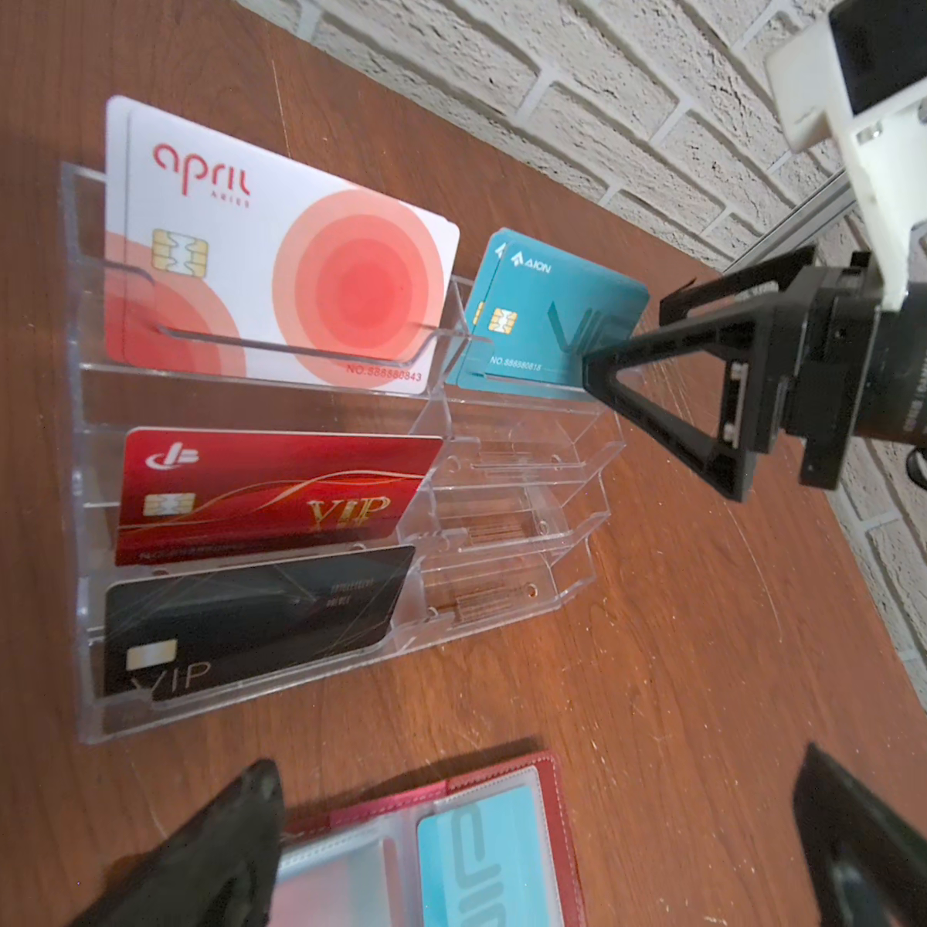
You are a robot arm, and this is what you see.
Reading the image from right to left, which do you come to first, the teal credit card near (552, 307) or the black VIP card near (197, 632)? The teal credit card.
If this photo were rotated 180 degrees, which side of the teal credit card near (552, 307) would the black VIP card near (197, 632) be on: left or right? Right.
